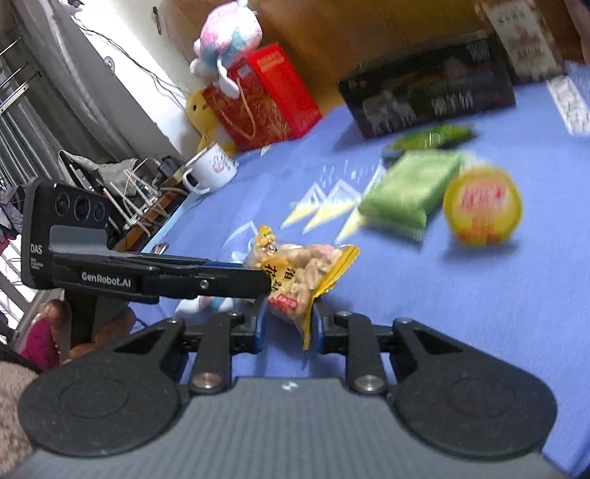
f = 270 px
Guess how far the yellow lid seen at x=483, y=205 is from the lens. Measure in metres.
0.113 m

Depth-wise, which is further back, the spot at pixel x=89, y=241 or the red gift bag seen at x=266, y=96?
the red gift bag seen at x=266, y=96

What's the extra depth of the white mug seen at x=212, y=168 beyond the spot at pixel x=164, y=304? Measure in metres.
0.213 m

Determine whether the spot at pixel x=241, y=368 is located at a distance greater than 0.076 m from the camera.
yes

